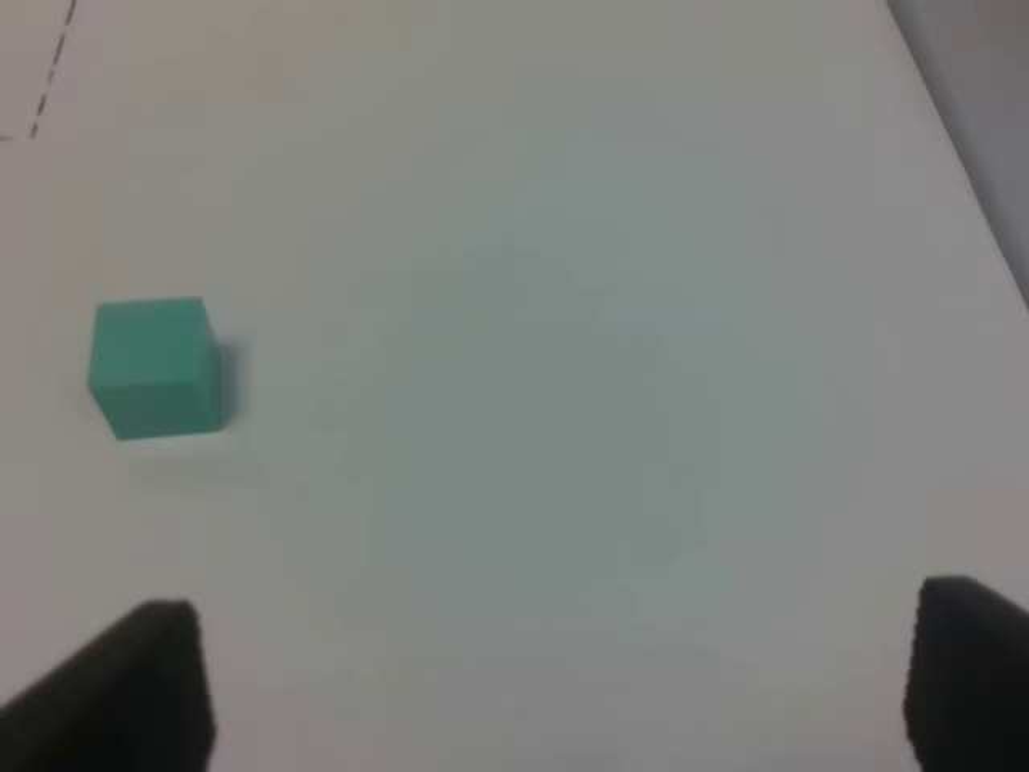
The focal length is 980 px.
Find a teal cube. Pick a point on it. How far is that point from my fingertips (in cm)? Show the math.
Where the fingertips would meet: at (538, 631), depth ≈ 12.0 cm
Teal cube: at (155, 369), depth ≈ 38.2 cm
Ahead = object depth - fingertip depth = 38.2 - 12.0 = 26.2 cm
Right of the fingertips ≈ -14.3 cm
Down from the fingertips ≈ -3.7 cm
Distance = √(ahead² + right² + down²) = √(26.2² + (-14.3)² + (-3.7)²) = 30.1 cm
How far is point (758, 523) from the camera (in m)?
0.397
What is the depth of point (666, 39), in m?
0.578
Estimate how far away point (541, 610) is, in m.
0.373
